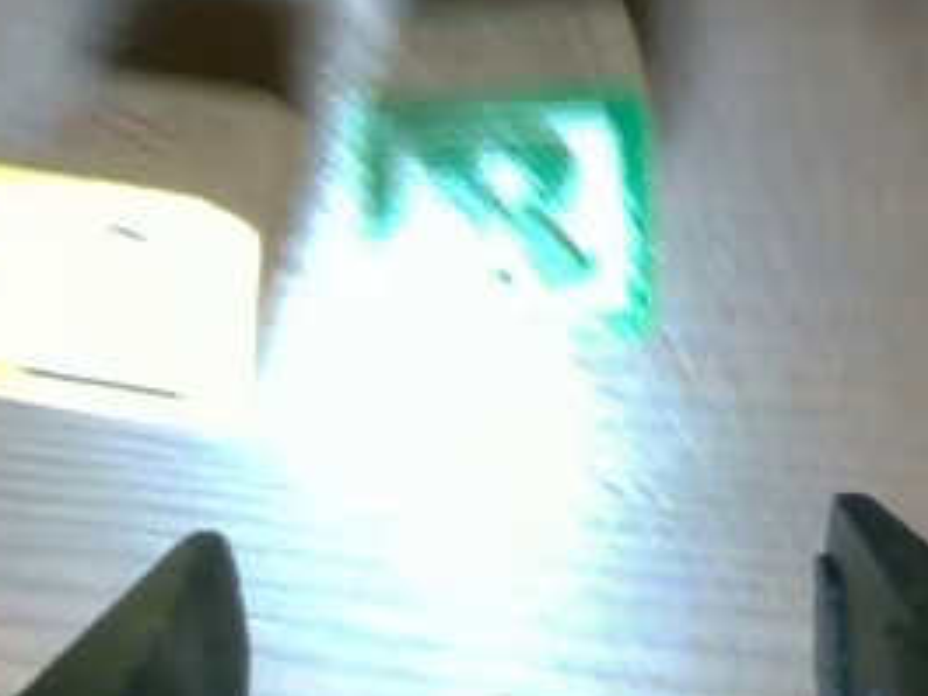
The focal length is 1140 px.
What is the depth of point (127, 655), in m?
0.07
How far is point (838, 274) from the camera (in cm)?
15.5
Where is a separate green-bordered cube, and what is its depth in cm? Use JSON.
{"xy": [506, 176], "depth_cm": 12.0}
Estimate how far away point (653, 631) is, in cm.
18.5
